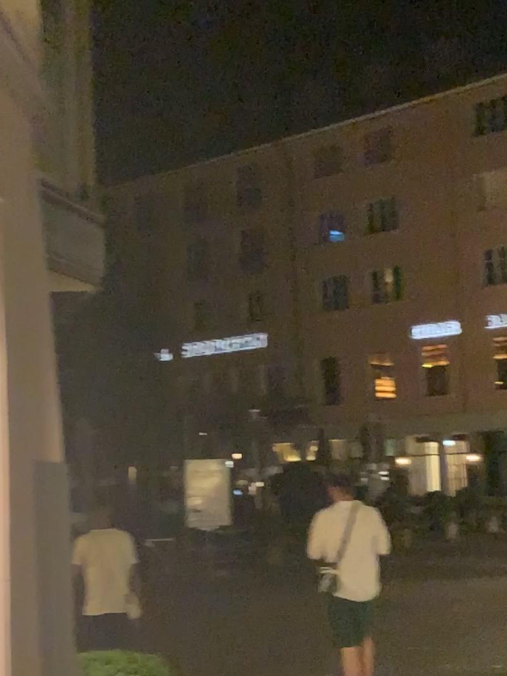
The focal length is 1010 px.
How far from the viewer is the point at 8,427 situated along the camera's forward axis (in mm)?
3992

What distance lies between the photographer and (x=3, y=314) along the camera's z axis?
3.99 meters

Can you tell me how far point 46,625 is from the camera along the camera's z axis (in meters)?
4.11

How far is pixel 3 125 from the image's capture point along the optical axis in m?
3.79
